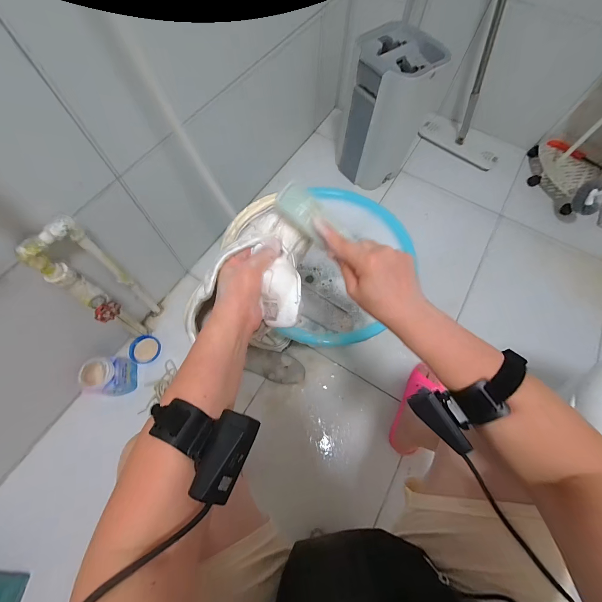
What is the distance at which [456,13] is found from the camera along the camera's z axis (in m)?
0.866

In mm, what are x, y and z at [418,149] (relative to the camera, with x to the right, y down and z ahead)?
(486, -625, 1144)

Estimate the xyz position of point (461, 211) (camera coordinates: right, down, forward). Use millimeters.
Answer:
(582, -327, 1010)

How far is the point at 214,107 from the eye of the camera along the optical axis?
0.706 m

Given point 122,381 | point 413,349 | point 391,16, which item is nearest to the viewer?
point 413,349

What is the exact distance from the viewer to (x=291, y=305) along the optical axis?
0.321m

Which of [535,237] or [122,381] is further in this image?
[535,237]

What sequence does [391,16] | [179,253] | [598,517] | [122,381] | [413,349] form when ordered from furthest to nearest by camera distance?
1. [391,16]
2. [179,253]
3. [122,381]
4. [413,349]
5. [598,517]

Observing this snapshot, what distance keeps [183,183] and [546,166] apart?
122.2 centimetres

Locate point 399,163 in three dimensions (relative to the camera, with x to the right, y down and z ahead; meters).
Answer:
(0.352, -0.491, 0.992)

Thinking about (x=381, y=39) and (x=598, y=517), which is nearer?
(x=598, y=517)

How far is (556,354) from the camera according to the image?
0.859m

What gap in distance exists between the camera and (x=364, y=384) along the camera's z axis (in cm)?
77.1

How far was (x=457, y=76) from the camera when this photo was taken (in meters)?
0.981

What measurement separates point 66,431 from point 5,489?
0.145m

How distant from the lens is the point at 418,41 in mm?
745

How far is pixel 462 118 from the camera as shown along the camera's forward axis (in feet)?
3.458

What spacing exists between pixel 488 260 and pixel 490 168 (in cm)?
39.6

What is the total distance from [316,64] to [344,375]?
94.4 centimetres

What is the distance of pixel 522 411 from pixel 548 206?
1.122m

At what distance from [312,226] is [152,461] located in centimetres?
28.3

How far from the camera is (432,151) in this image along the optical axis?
3.709 ft
